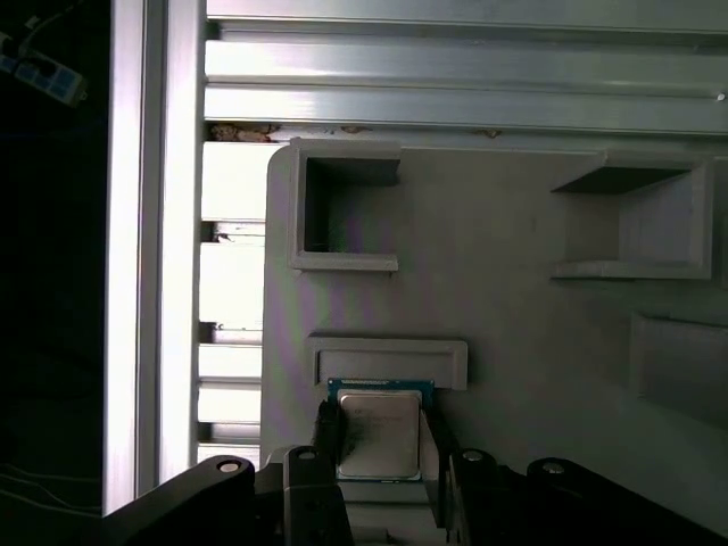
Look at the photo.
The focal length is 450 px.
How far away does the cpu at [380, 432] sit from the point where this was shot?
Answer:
15.7 cm
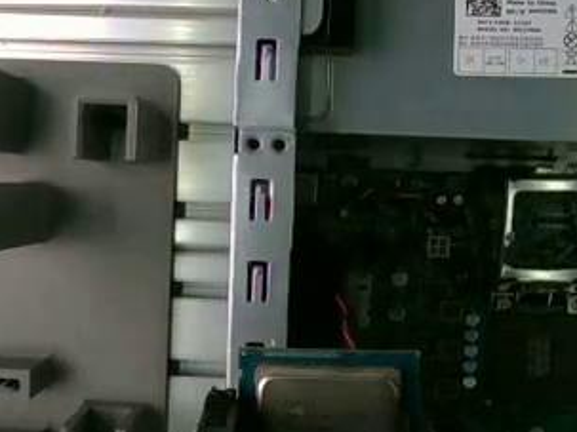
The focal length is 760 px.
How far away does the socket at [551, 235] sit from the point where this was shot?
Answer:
35.6 cm
